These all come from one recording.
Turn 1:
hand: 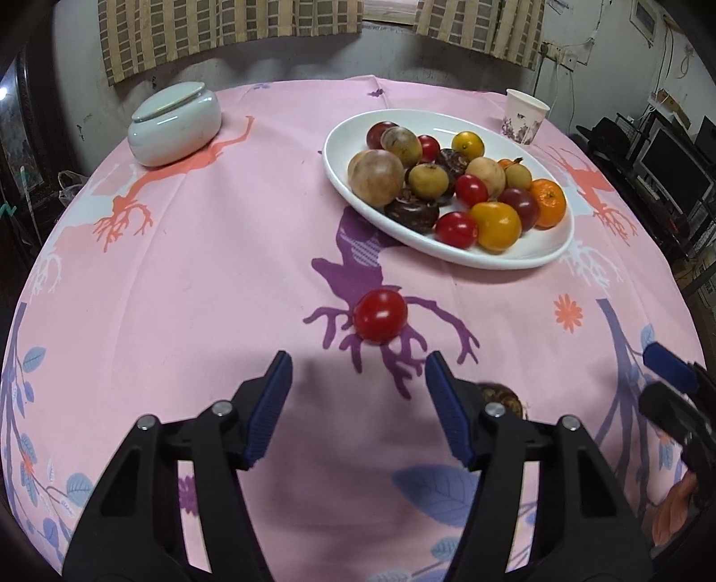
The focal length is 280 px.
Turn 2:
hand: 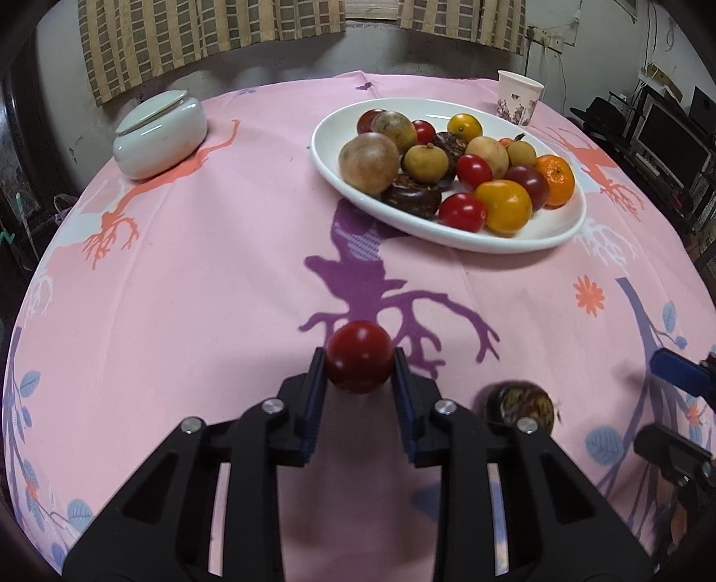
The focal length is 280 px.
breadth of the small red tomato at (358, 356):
27 mm
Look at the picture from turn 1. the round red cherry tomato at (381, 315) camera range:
147 mm
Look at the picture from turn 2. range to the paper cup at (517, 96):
268 mm
